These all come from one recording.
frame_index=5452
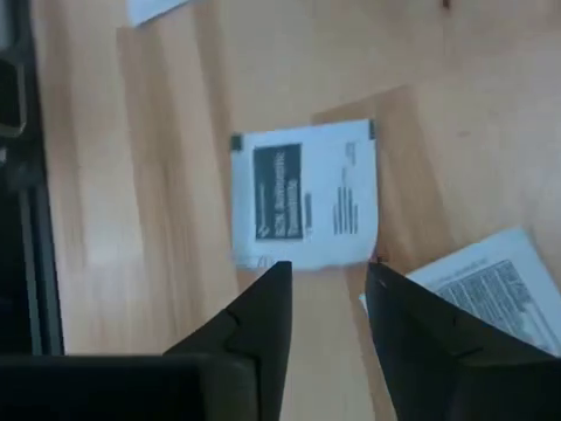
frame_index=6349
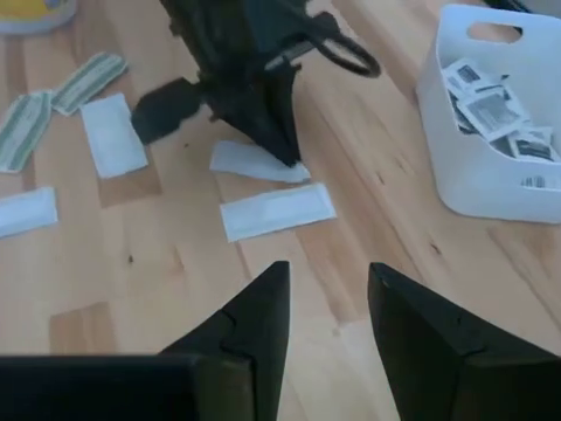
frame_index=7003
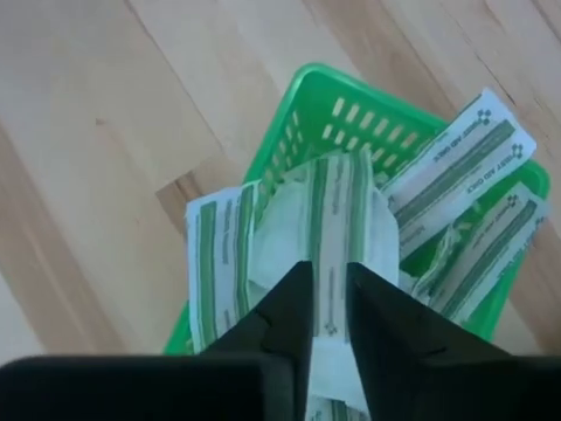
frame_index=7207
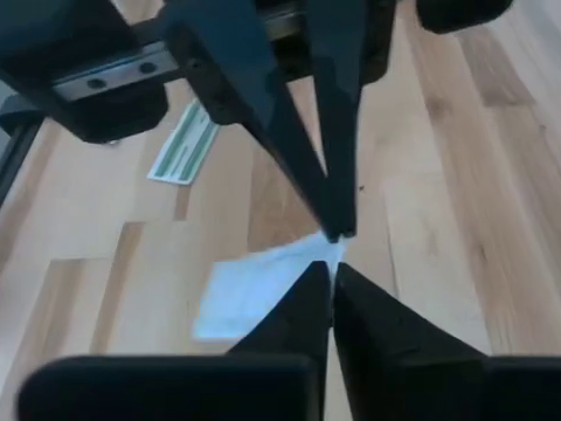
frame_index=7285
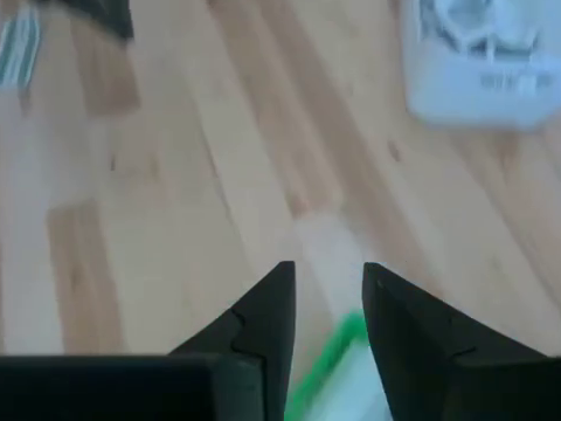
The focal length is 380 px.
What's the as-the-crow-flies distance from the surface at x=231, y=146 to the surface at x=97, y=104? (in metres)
about 0.128 m

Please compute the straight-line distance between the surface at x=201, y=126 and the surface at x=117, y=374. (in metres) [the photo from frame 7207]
about 0.287 m

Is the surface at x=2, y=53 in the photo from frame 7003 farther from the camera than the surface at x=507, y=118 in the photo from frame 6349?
no

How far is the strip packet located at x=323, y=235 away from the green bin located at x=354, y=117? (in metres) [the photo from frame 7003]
about 0.058 m

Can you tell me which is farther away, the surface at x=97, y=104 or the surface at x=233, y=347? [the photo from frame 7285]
the surface at x=97, y=104

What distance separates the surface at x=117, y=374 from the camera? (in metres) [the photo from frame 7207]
about 0.036 m

